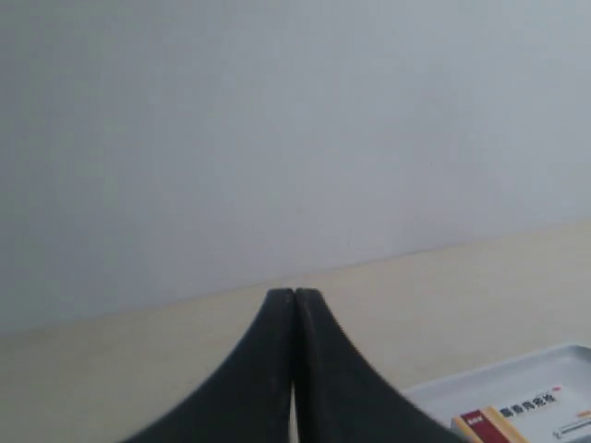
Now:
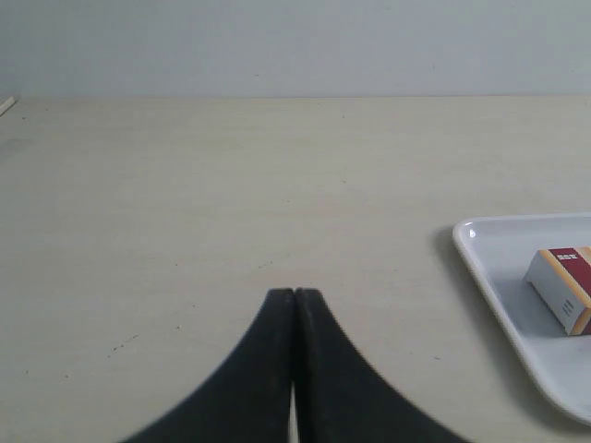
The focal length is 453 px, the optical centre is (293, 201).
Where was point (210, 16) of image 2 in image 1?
[153, 240]
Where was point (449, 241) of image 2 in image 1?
hidden
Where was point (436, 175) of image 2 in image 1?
[367, 350]
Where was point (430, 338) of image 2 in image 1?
out of view
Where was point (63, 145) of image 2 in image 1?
[25, 390]
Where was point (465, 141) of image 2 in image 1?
[387, 308]
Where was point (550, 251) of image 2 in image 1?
[462, 417]
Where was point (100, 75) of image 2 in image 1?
[56, 307]
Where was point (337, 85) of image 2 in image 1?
[272, 272]
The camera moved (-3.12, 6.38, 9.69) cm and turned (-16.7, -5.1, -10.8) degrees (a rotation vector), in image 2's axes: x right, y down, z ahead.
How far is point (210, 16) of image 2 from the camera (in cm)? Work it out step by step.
Match in image 1: (153, 240)
Lens distortion: small
With the camera's turn undone = (153, 240) rotated by (16.7, 5.1, 10.8) degrees = (201, 84)
Shift in y = 84 − 16 = 68 px
Pixels from centre = 84 − 201 = -117 px
Depth = (focal length × move down − pixels from centre × move ahead) / shift = (453 × 6.38 − (-117) × 9.69) / 68 = (2890.14 − (-1133.73)) / 68 = 4023.87 / 68 = 59.2 cm
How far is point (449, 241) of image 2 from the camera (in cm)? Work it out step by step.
Match in image 1: hidden, so can't triangulate
Estimated depth ≈ 40.6 cm
